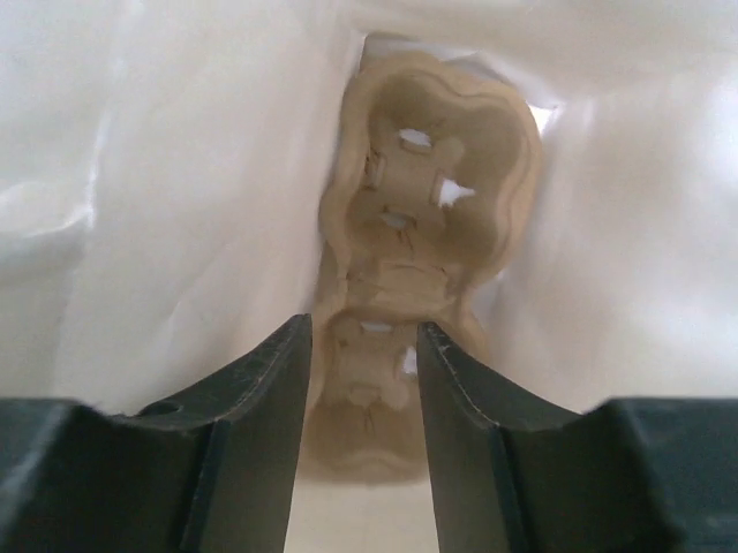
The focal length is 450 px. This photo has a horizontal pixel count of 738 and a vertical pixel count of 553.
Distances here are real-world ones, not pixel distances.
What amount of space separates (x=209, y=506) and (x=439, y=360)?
60mm

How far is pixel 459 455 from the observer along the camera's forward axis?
0.274 ft

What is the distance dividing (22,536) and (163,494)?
0.022 m

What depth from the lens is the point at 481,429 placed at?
0.066 m

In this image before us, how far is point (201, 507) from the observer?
6.2 cm

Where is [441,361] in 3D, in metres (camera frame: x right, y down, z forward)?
(0.016, 0.020, 0.105)

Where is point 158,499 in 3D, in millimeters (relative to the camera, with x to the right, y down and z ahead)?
(-25, 26, 52)

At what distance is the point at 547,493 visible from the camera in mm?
51

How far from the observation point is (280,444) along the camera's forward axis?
104mm

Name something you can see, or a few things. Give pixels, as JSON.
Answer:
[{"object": "pulp cup carrier", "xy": [421, 196]}]

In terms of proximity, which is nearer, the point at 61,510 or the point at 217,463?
the point at 61,510

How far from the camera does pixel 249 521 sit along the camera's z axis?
8.0 cm

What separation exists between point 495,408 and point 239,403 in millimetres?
44

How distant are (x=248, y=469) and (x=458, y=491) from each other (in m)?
0.039

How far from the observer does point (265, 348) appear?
11.2 cm

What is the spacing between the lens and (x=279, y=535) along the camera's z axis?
10.5 centimetres

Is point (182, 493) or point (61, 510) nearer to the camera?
point (61, 510)
